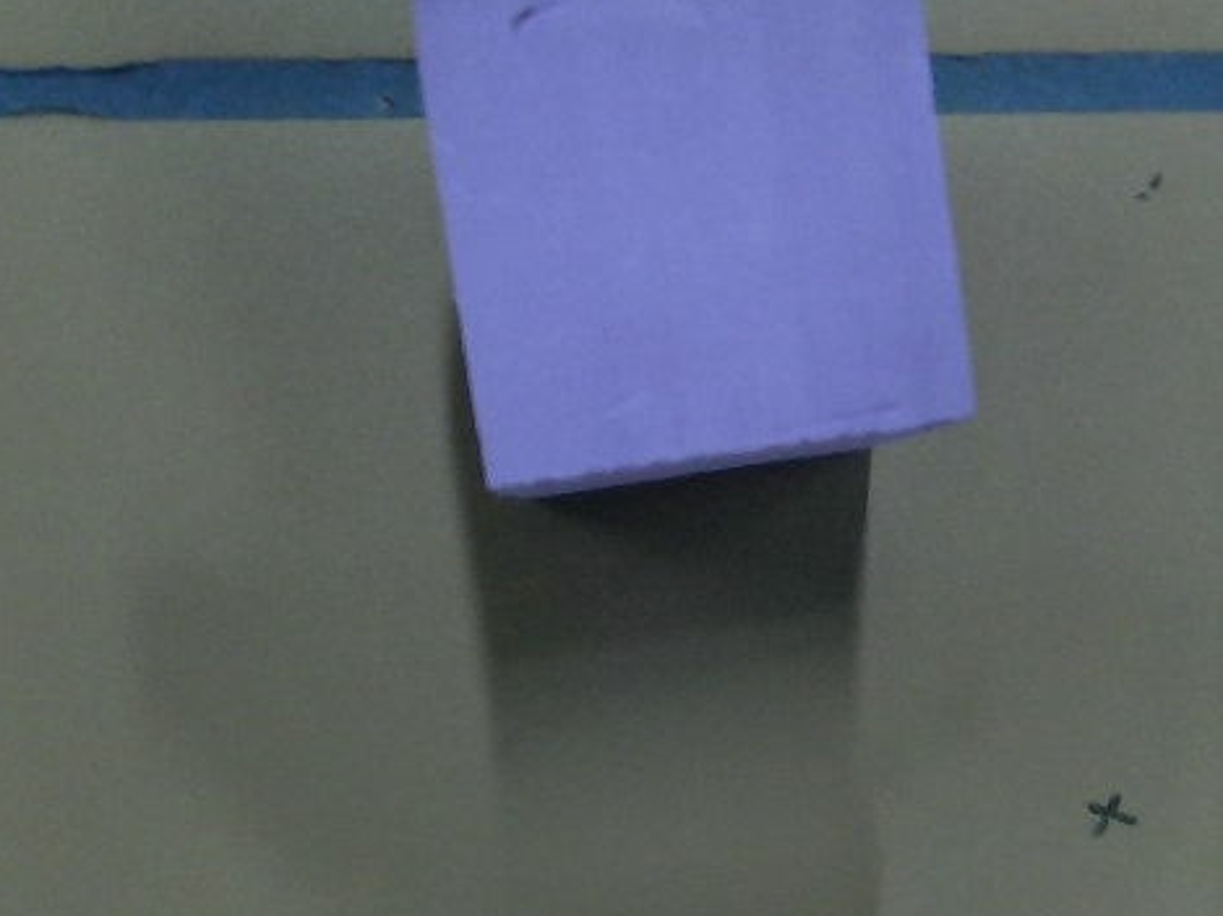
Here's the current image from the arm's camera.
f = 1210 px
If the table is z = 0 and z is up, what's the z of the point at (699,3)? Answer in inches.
2.4
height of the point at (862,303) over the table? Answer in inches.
2.4
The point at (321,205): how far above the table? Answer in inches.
0.0
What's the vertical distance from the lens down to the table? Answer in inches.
8.0
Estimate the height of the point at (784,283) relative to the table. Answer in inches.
2.4
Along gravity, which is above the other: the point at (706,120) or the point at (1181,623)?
point at (706,120)
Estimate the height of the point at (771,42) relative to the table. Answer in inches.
2.4
